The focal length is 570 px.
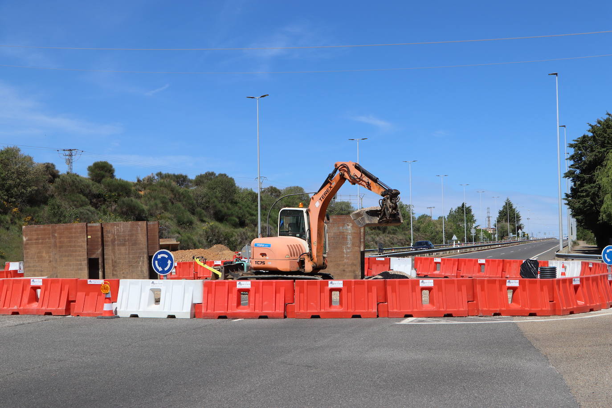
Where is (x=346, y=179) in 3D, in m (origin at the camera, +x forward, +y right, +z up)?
(15.58, 1.11, 0.67)

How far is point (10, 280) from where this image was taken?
1379 cm

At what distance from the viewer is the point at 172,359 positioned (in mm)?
8211

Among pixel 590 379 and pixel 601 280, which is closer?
pixel 590 379

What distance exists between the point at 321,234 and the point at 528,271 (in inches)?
363

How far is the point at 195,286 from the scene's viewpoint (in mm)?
12734

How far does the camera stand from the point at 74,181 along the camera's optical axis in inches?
1965

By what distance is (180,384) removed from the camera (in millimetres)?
6723

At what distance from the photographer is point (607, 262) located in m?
17.5

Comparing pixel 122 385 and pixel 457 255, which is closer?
pixel 122 385

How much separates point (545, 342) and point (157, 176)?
7039cm

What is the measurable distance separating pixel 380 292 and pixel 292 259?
3.54 metres

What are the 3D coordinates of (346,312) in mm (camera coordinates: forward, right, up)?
(12336, 878, -2361)

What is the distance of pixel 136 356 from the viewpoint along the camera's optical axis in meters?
8.43

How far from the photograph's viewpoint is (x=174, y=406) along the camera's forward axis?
580cm

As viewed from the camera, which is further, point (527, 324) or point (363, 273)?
point (363, 273)

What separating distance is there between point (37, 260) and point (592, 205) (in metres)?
45.7

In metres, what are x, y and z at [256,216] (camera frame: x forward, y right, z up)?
(70.25, -6.10, -1.52)

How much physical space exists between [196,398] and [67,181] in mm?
47430

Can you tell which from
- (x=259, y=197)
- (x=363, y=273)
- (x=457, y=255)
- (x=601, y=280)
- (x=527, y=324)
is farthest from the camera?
(x=457, y=255)

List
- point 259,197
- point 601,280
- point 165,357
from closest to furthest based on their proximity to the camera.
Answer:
point 165,357, point 601,280, point 259,197

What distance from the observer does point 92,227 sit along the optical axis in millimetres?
21203

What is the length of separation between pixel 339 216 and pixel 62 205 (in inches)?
1125
